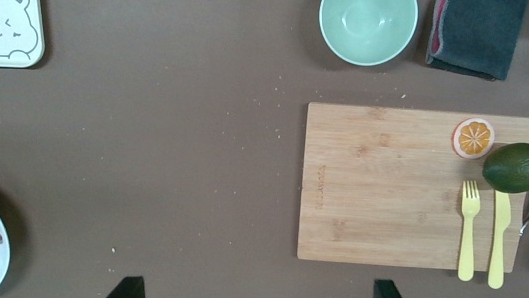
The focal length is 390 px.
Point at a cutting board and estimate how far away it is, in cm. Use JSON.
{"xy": [384, 173], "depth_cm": 55.4}
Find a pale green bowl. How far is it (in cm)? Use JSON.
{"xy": [369, 3], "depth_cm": 50.1}
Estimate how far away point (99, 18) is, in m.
0.534
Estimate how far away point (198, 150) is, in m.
0.570
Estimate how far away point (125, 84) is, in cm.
55.3
